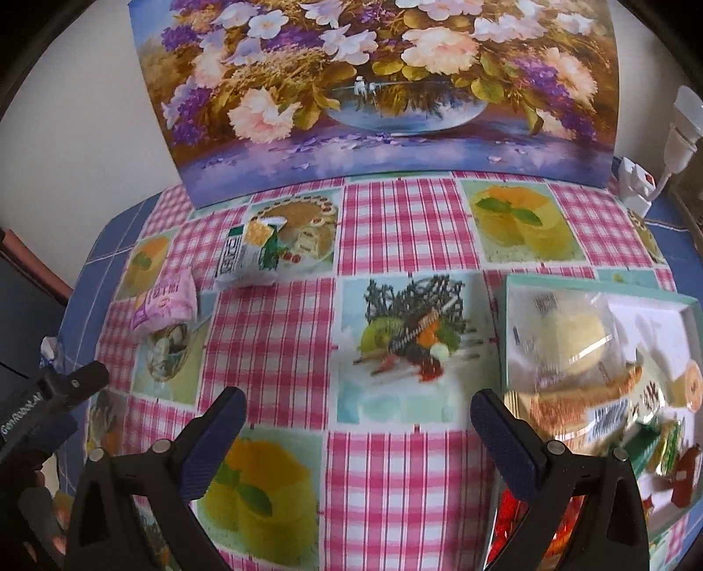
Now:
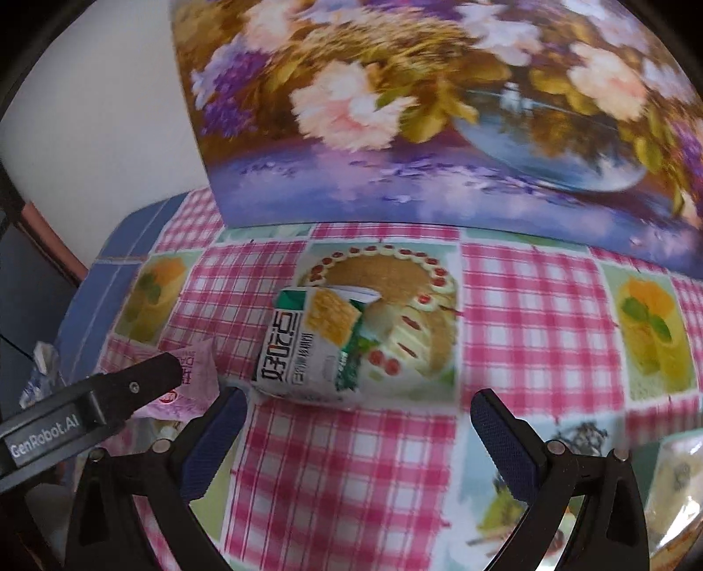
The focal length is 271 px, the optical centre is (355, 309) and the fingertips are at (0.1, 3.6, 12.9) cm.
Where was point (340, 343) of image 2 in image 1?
[261, 244]
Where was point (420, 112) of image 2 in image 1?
[304, 111]
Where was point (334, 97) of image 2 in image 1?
[253, 111]
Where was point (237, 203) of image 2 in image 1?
[201, 189]
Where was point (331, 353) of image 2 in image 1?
[256, 250]
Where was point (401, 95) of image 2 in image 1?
[291, 102]
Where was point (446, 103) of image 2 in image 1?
[319, 101]
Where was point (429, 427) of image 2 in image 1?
[319, 286]
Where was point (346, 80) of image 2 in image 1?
[259, 99]
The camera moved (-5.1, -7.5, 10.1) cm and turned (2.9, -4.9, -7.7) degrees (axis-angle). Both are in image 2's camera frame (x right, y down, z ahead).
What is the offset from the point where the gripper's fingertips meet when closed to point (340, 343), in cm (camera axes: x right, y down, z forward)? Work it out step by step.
Same point in image 1: (261, 244)
Lens distortion: too large to triangulate
Depth by eye ≈ 14.2 cm
Right of the camera = (x - centre x) · depth / focal length = (340 - 355) · 14.2 / 271 = -0.8 cm
Down from the camera = (y - centre y) · depth / focal length = (343 - 309) · 14.2 / 271 = 1.8 cm
Offset = (right, down, depth) - fingertips = (-0.8, 1.8, 14.2) - (0.1, 3.6, 12.9) = (-0.9, -1.8, 1.3) cm
Between the fingers? no
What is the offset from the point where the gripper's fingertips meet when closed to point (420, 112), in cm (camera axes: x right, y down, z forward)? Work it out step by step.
Same point in image 1: (304, 111)
Lens distortion: too large to triangulate
Depth by eye ≈ 14.4 cm
Right of the camera ≈ 4.4 cm
Down from the camera ≈ -13.4 cm
Offset = (right, down, depth) - fingertips = (4.4, -13.4, 14.4) - (0.1, 3.6, 12.9) = (4.3, -17.0, 1.5) cm
Between the fingers? no
